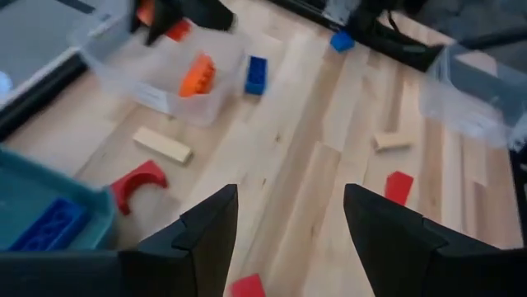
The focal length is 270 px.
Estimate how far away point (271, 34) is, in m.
0.539
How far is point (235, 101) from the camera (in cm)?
43.5
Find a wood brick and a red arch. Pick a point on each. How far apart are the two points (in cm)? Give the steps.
Wood brick: at (163, 144), depth ≈ 35.3 cm
Red arch: at (138, 181), depth ≈ 32.5 cm
Offset in the image plane ≈ 5.0 cm
Depth offset = 35.3 - 32.5 = 2.8 cm
Distance = √(offset in the image plane² + depth offset²) = √(5.0² + 2.8²) = 5.7 cm
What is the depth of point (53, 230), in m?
0.274
